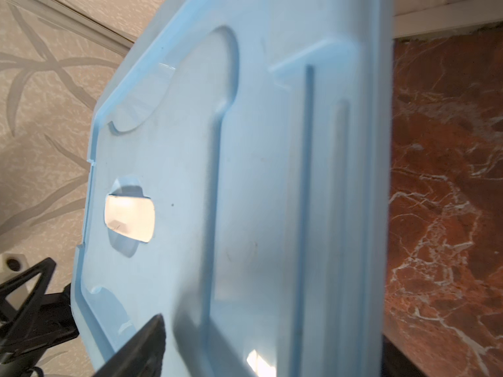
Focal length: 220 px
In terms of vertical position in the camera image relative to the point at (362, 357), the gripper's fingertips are further up.
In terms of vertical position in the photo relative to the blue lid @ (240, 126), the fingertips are further down.
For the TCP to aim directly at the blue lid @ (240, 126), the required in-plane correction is 4 millimetres left and 73 millimetres up.
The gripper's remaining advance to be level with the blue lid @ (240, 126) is 20 millimetres.
